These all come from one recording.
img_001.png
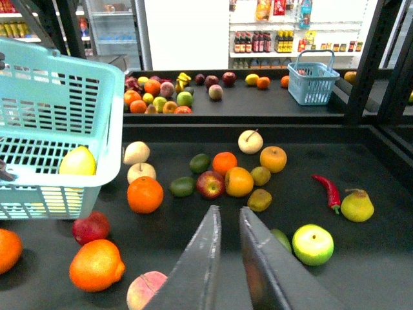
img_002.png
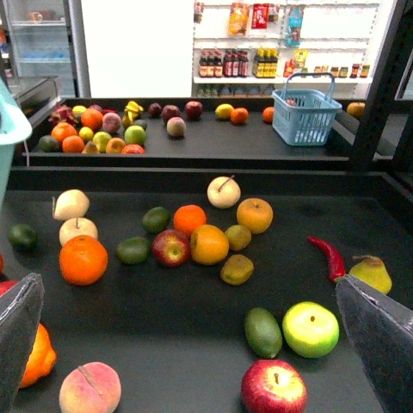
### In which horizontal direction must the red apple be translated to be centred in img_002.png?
left

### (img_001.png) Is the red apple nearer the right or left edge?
left

